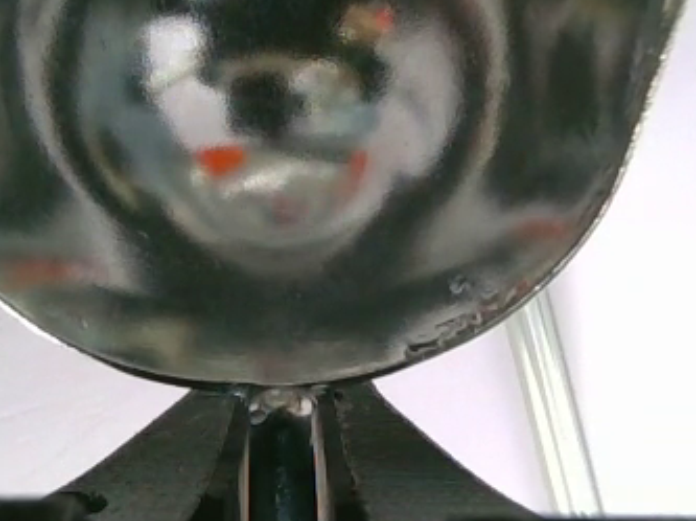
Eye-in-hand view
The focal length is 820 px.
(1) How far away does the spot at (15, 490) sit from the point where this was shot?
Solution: About 18.8 inches from the camera.
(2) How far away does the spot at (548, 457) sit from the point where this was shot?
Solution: About 30.2 inches from the camera.
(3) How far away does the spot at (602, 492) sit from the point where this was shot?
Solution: About 30.1 inches from the camera.
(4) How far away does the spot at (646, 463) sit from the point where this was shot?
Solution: About 28.1 inches from the camera.
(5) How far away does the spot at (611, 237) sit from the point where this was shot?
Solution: About 26.1 inches from the camera.
